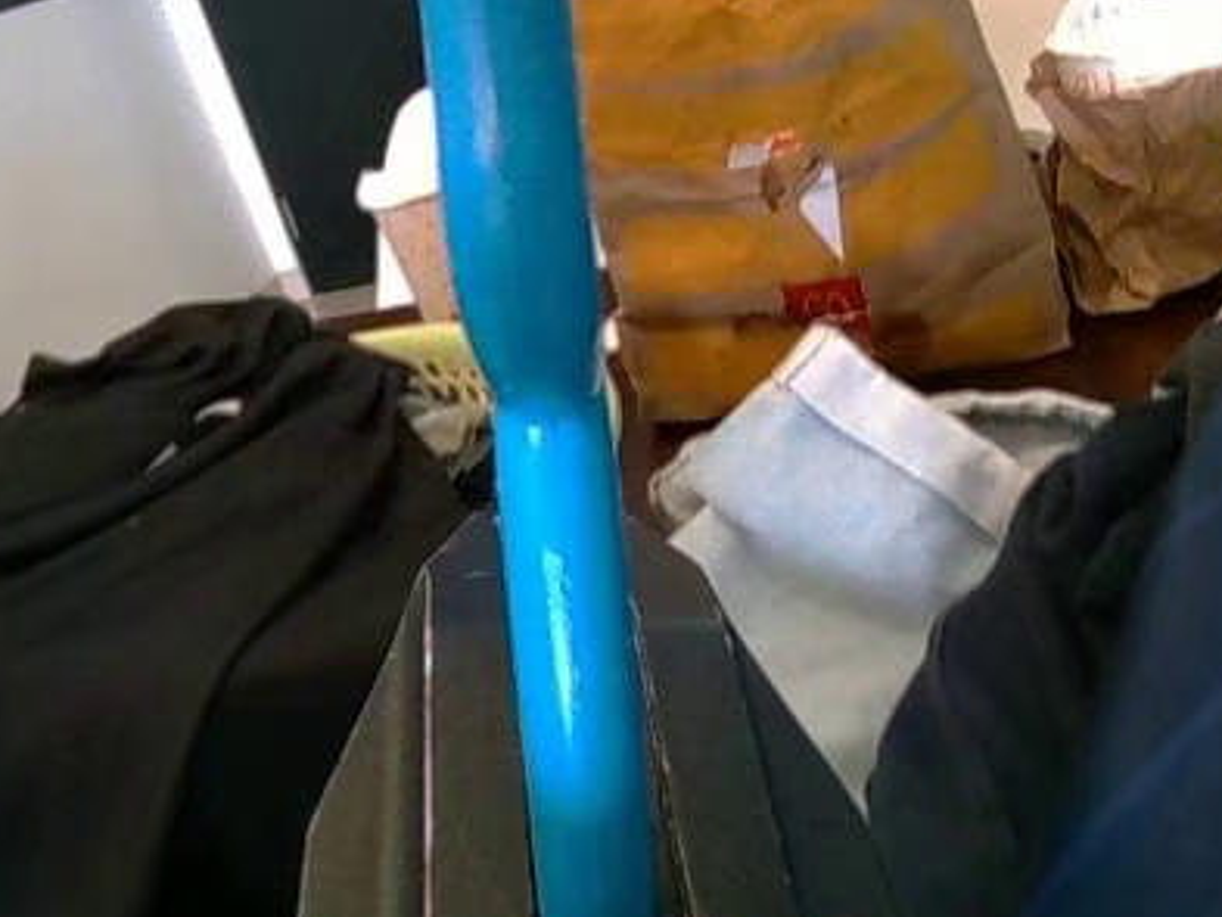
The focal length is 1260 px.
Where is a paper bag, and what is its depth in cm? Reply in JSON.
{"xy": [1161, 166], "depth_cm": 53.7}
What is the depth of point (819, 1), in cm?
46.2
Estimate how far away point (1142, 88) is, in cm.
52.8
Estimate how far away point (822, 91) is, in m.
0.475
